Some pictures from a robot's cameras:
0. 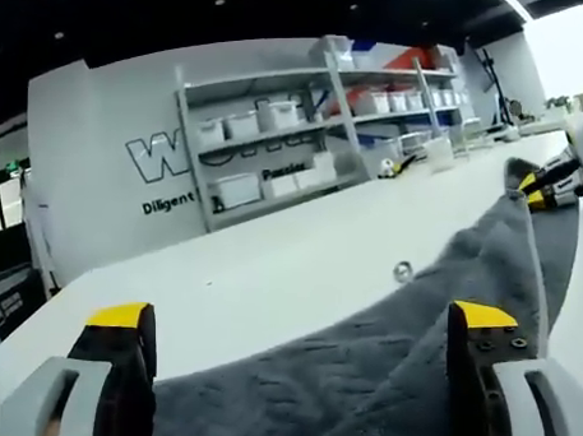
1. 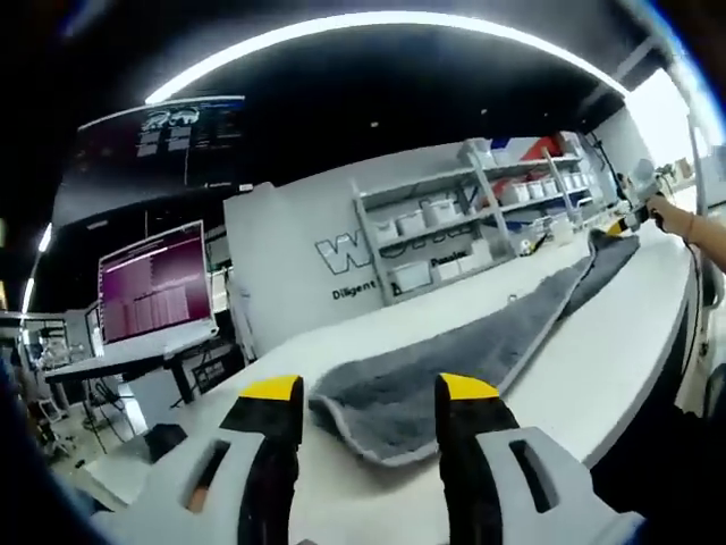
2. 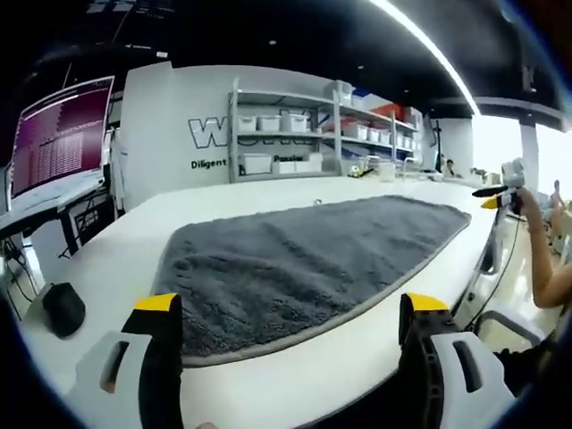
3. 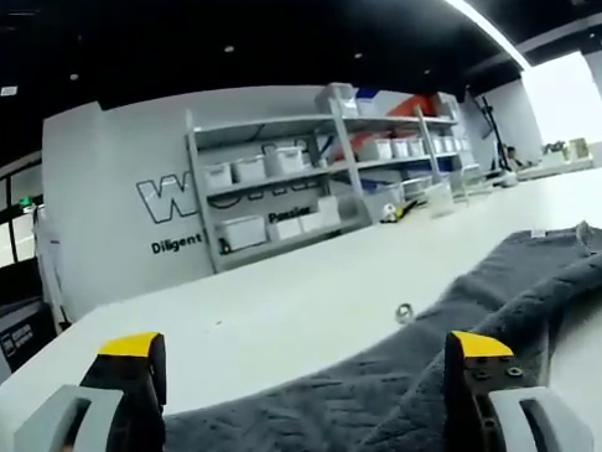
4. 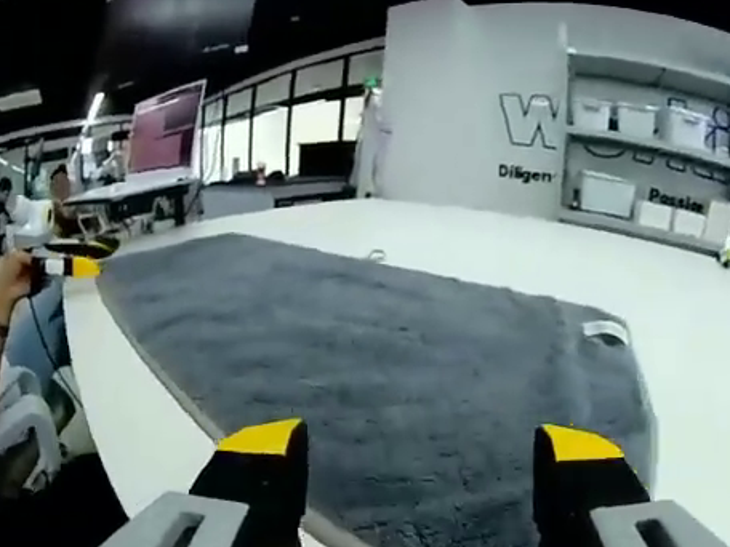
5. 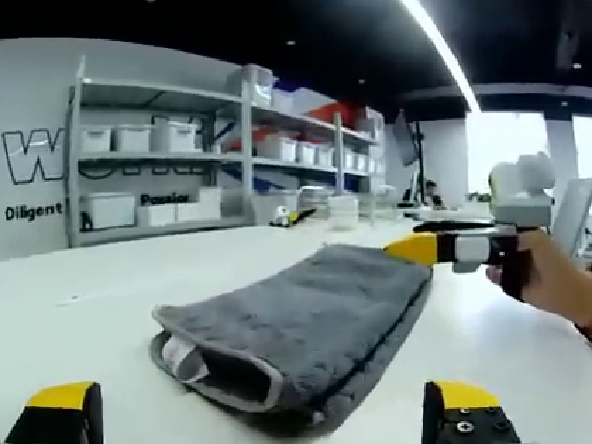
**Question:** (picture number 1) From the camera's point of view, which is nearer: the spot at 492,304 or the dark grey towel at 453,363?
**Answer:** the dark grey towel at 453,363

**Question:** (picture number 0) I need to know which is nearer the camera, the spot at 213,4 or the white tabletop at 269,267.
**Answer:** the white tabletop at 269,267

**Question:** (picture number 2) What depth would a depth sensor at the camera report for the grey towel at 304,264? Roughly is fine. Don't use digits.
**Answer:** twenty-two centimetres

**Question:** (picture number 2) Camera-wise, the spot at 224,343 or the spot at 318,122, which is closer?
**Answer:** the spot at 224,343

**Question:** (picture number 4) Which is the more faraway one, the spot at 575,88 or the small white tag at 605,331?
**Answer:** the spot at 575,88

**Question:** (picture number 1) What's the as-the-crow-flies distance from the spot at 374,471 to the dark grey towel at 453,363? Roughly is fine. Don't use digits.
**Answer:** fifteen centimetres

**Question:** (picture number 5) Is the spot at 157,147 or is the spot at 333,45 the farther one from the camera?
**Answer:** the spot at 333,45

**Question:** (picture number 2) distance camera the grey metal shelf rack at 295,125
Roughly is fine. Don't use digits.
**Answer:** two hundred thirty-two centimetres

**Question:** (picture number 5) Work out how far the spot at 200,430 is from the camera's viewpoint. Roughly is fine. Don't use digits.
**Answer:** thirteen centimetres

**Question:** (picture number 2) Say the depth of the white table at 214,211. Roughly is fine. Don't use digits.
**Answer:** forty-eight centimetres

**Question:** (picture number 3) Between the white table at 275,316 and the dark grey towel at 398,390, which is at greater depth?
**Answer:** the white table

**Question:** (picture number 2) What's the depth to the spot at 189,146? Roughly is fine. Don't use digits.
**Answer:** two hundred thirty-four centimetres

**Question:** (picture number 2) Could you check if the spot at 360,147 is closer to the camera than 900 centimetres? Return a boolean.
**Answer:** true

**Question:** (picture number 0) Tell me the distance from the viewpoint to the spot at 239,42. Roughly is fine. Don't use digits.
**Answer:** two hundred sixty-two centimetres

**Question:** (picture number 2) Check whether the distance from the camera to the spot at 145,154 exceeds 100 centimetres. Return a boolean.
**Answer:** true

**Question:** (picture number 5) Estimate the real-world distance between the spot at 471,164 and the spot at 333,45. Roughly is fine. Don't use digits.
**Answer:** three hundred sixty-five centimetres

